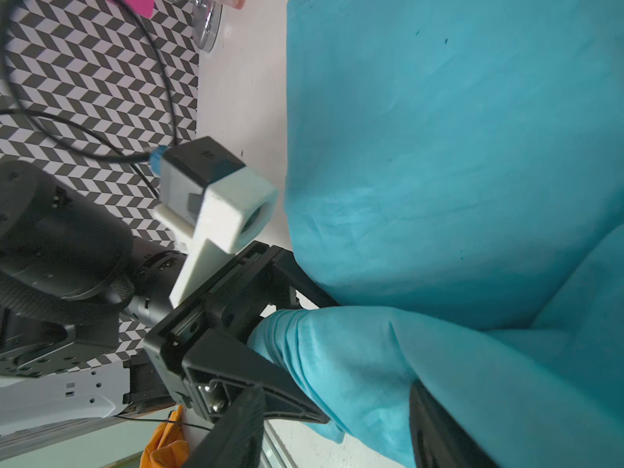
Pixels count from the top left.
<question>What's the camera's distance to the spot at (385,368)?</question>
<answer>10.5 cm</answer>
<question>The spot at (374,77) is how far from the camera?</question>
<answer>13.1 cm</answer>
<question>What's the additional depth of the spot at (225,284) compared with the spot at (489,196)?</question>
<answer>6.3 cm</answer>
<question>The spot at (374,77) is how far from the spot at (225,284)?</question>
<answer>13.5 cm</answer>
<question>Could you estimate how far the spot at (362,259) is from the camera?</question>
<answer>13.6 cm</answer>
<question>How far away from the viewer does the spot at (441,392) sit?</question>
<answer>7.8 cm</answer>
